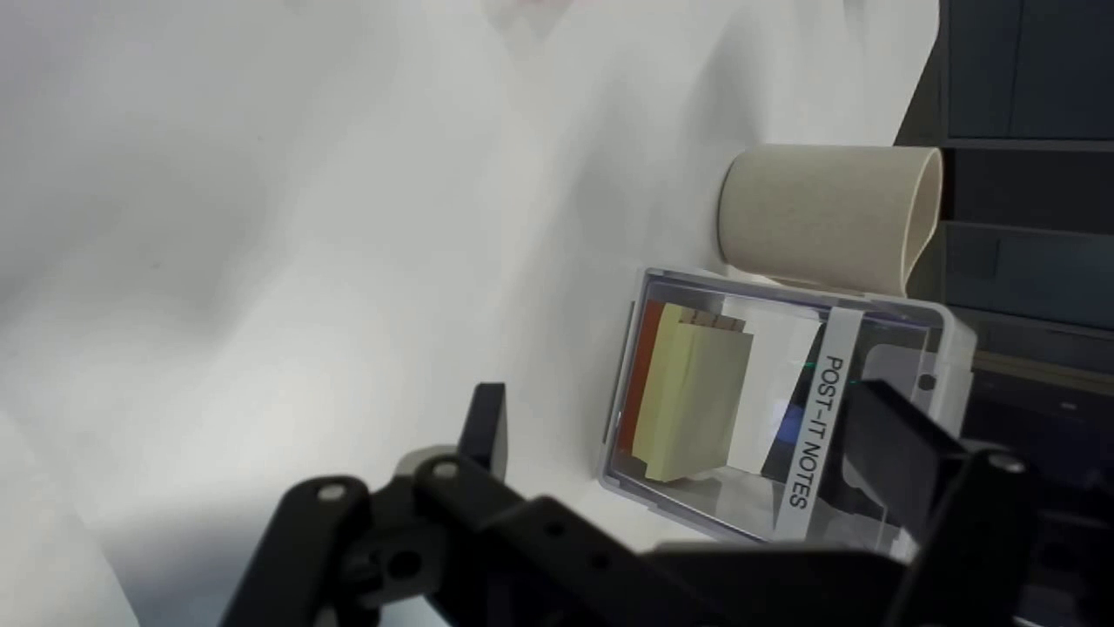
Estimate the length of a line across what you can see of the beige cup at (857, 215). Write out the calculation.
Physical span ≈ 12.6 cm
Endpoints: (719, 200), (936, 224)
Span in pixels = √((936 - 719)² + (224 - 200)²) = 218 px
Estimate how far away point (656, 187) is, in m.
0.317
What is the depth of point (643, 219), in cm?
31.3
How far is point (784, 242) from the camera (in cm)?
35.0
